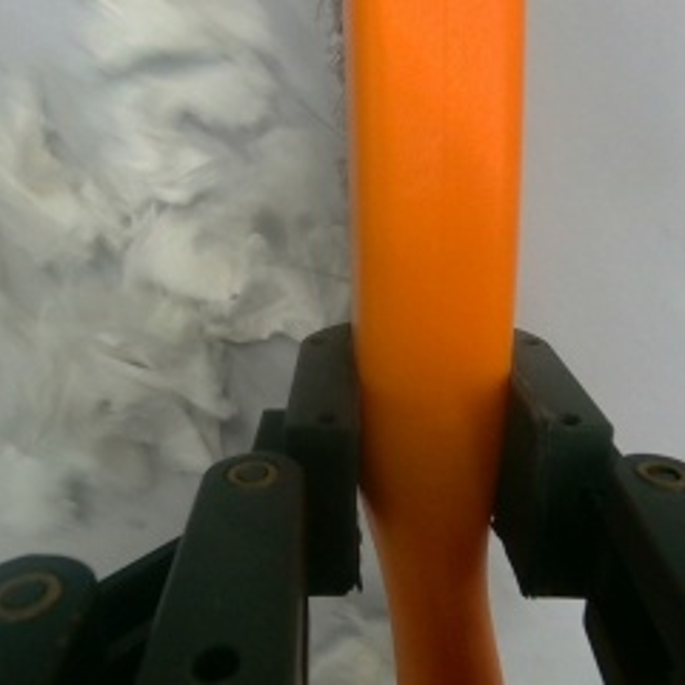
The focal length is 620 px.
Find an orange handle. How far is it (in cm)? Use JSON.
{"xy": [432, 286], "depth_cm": 8.3}
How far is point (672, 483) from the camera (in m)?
0.07
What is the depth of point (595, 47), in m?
0.17
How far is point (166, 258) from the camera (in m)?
0.17
